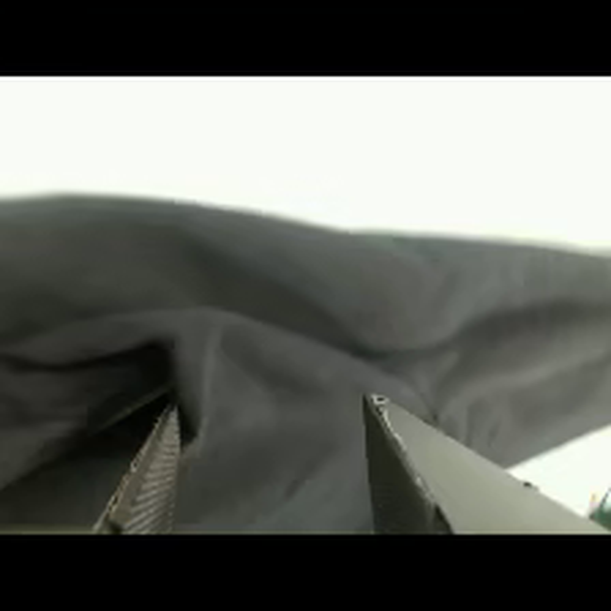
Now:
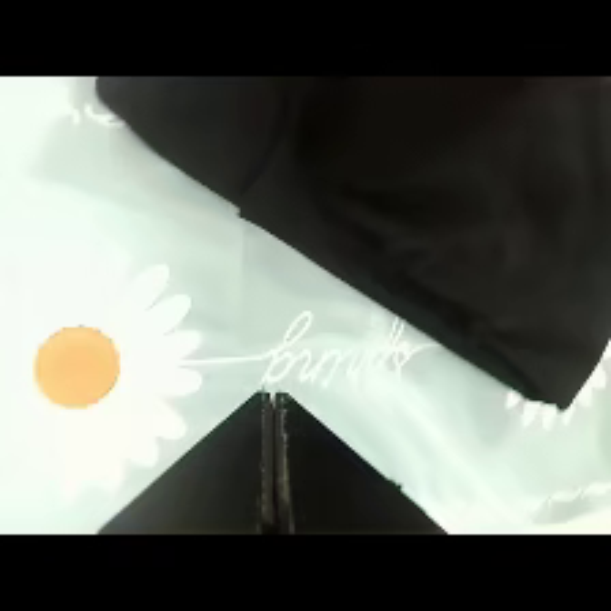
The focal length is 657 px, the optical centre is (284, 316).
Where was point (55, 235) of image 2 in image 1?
out of view
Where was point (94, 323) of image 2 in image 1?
out of view
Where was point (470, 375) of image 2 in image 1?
out of view
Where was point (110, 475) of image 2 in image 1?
out of view
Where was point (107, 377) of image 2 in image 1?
out of view
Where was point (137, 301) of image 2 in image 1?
out of view
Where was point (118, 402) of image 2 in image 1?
out of view
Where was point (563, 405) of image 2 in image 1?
out of view
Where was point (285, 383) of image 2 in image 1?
out of view
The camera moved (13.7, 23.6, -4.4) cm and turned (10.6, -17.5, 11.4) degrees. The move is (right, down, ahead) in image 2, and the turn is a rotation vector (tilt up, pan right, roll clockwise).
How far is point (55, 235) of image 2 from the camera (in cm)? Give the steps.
Same point in image 1: out of view, so can't triangulate
Estimated depth ≈ 28.7 cm
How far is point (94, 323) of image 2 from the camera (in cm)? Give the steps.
Same point in image 1: out of view, so can't triangulate
Estimated depth ≈ 29.9 cm
